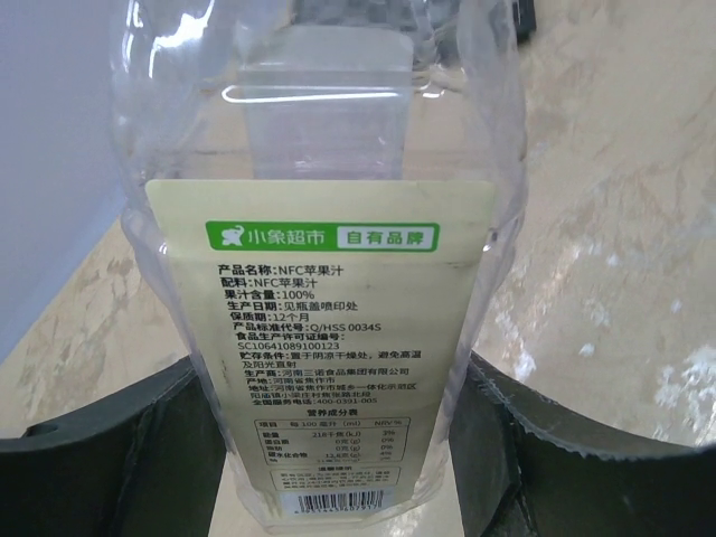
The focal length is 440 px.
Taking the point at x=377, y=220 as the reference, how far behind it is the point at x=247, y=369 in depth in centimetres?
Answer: The point at x=247, y=369 is more remote from the camera than the point at x=377, y=220 by 2.1 cm.
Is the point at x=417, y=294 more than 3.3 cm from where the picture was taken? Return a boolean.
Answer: True
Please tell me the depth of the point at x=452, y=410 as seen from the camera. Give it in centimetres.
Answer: The distance from the camera to the point at x=452, y=410 is 11.7 cm.
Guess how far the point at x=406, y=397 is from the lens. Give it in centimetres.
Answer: The picture puts the point at x=406, y=397 at a depth of 9.9 cm.
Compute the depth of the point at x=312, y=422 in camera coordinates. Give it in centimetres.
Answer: Relative to the camera, the point at x=312, y=422 sits at a depth of 10.2 cm.
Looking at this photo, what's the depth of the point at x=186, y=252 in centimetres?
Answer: The distance from the camera to the point at x=186, y=252 is 6.9 cm.
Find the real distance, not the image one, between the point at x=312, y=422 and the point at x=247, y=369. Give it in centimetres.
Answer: In the real scene, the point at x=312, y=422 and the point at x=247, y=369 are separated by 2.3 cm, point to point.
